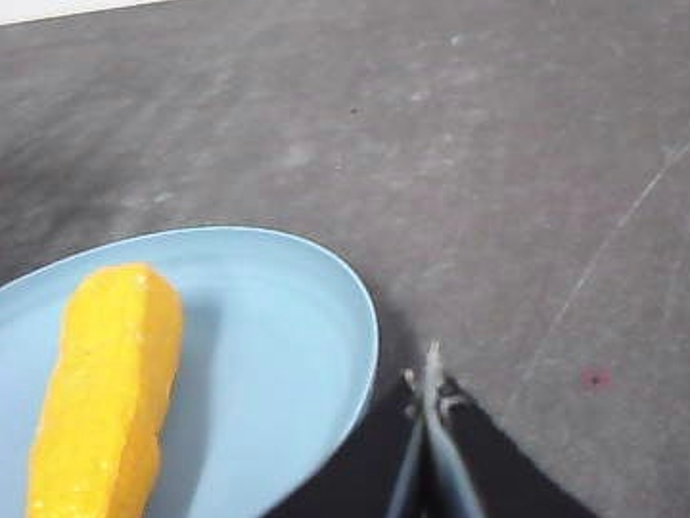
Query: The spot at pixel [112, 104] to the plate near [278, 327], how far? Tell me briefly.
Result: Roughly 31.8 centimetres in a straight line.
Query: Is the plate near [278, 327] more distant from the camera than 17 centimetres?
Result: yes
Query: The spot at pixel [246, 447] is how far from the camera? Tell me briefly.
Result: Roughly 30.0 centimetres.
